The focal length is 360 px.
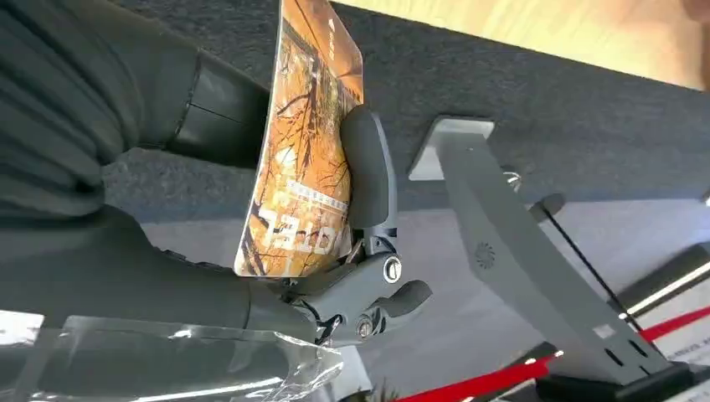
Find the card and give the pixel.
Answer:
[306,151]

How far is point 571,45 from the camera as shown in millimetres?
320

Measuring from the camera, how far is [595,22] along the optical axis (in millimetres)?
308
